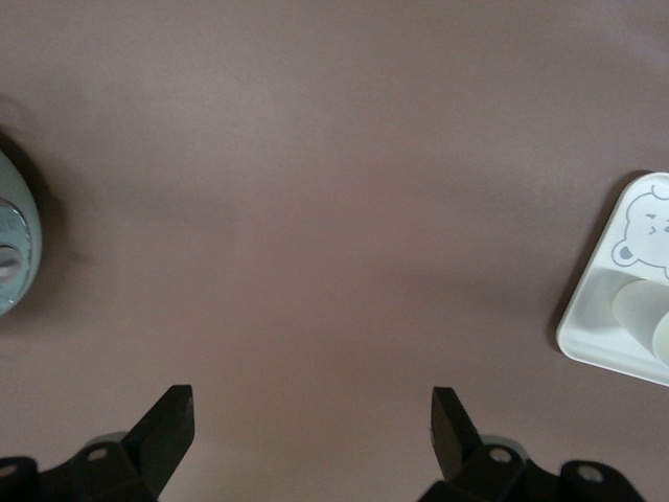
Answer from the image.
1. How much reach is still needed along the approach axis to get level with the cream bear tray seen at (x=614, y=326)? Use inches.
11.6 inches
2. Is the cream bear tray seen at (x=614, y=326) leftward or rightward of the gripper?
Right
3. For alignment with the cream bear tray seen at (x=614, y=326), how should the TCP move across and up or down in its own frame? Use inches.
12.9 inches to the right / 1.8 inches down
